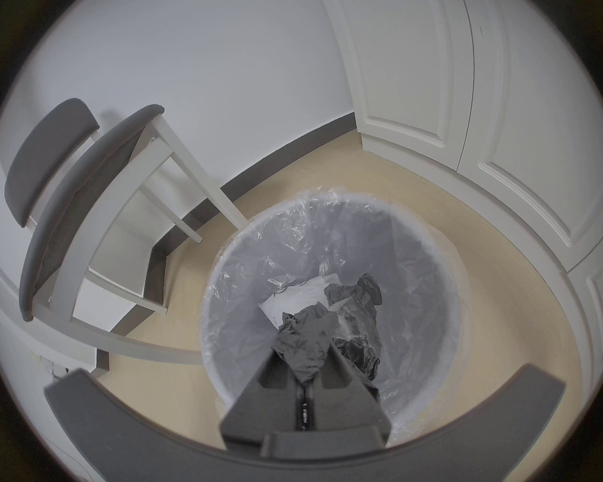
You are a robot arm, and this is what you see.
- How far apart are point 388,236 and point 225,186 in real space, point to point?
- Just about 70.4 centimeters.
- Estimate how far point 187,133 lies from point 239,180 in the physical scene.
- roughly 29.5 centimeters
- How big is the depth gap between point 225,186 and point 385,188?
- Roughly 19.6 centimeters farther from the camera.
- Estimate the camera's range to point 340,212.
- About 17.9 centimeters from the camera.
- From point 340,212, how far is point 385,188?
- Best guess: 39.1 centimeters.
- which is deeper point 388,236 or point 239,180
- That's point 239,180.
